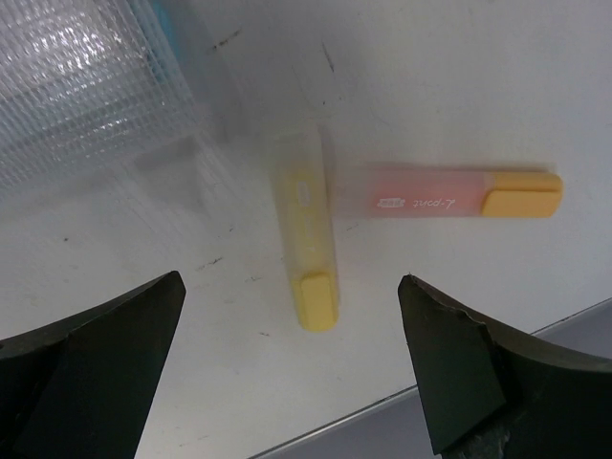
Operator: gap between jaw tips and the yellow highlighter at (296, 155) in mm?
Robot: 54 millimeters
